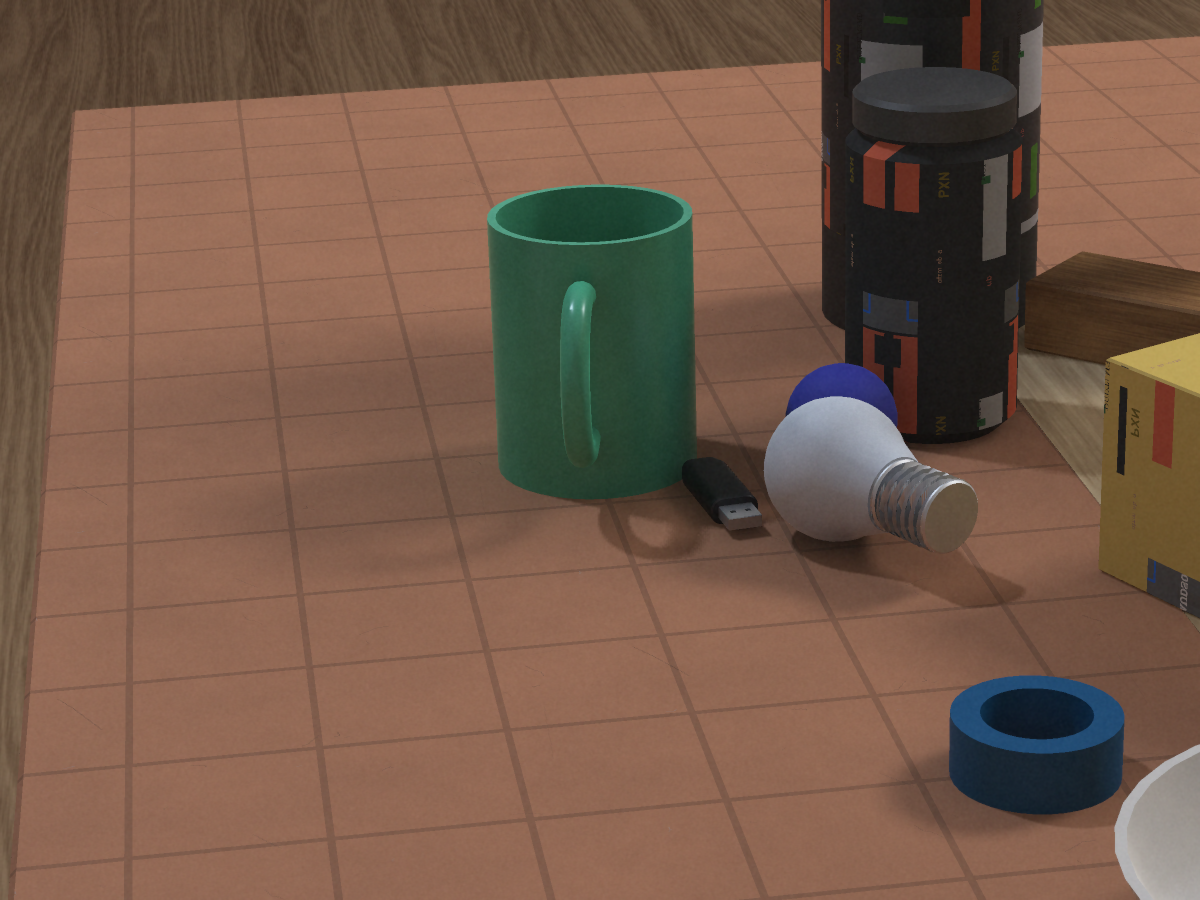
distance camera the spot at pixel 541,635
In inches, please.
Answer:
36.7in
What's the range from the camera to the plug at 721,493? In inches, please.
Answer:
39.8in
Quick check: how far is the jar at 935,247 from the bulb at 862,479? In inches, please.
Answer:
4.7in
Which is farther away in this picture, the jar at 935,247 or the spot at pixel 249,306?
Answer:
The spot at pixel 249,306
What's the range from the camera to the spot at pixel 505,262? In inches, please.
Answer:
40.1in
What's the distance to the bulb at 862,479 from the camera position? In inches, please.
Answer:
37.8in
